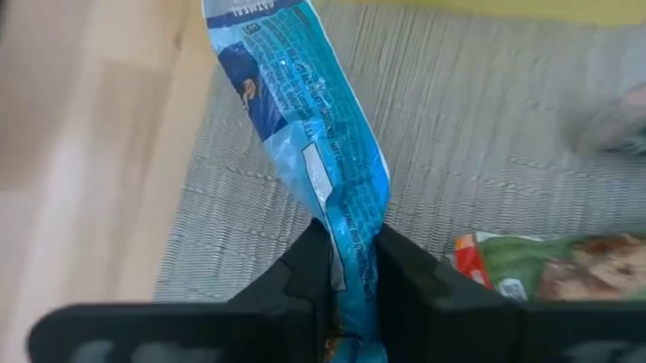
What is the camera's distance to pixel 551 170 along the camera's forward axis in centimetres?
13.0

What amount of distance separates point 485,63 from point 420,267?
10.4cm

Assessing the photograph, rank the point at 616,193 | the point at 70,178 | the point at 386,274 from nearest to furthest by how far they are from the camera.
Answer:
the point at 386,274 → the point at 616,193 → the point at 70,178

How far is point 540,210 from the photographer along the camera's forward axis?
12.9cm

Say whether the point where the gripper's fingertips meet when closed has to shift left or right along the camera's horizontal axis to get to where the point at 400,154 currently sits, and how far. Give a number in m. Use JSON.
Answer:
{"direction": "right", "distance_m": 0.022}

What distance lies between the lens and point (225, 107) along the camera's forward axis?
14.4cm

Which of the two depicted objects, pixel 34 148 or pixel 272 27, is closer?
pixel 272 27

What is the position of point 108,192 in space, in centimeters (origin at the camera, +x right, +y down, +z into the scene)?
(-9.8, 0.6, 14.8)

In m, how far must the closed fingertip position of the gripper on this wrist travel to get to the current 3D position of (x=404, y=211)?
0.035

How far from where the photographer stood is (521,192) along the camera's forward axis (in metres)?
0.130

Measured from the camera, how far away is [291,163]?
0.291ft

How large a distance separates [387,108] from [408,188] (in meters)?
0.035

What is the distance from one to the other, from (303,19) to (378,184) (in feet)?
0.186

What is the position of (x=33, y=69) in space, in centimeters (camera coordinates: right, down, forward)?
(-13.9, -5.4, 15.6)

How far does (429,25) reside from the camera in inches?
5.41

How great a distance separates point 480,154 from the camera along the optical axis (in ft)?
0.435

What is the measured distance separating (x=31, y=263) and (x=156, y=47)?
11.6 centimetres

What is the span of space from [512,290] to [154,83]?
6.56 inches

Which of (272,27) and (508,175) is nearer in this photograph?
(272,27)

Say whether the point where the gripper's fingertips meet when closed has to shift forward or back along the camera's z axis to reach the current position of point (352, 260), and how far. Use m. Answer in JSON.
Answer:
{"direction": "back", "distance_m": 0.026}

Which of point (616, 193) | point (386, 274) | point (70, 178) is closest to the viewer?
point (386, 274)

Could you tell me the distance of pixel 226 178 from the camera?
0.142 meters

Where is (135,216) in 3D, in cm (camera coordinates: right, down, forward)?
(-8.4, 1.6, 14.6)

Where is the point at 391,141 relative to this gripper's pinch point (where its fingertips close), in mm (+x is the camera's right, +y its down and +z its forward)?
(19, -35, 27)

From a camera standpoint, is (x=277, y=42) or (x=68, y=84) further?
(x=68, y=84)

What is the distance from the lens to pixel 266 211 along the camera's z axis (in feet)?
0.459

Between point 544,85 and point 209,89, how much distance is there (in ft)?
0.466
